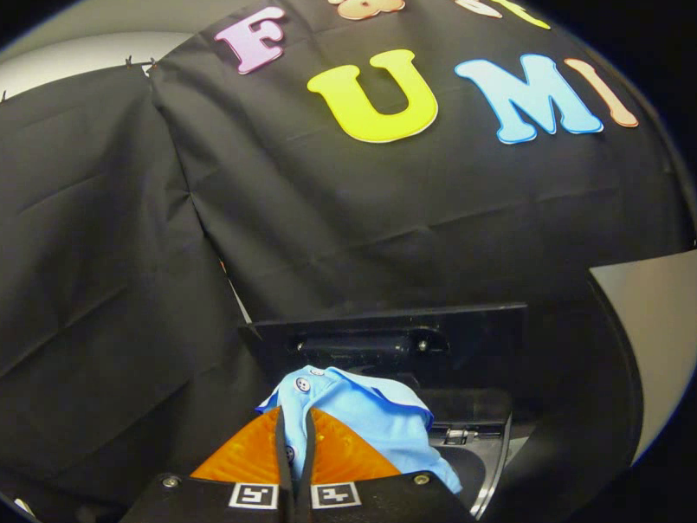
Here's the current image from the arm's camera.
Of pixel x=394, y=355 and pixel x=148, y=189, which lies nearer to the camera?
Answer: pixel x=394, y=355
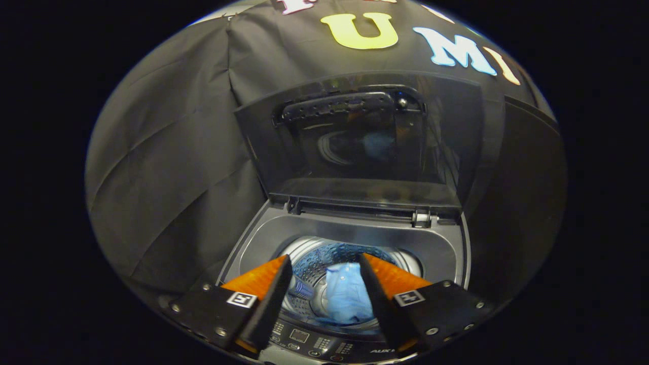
Of pixel x=418, y=113 and pixel x=373, y=184, which lies nearer to the camera?
Answer: pixel x=418, y=113
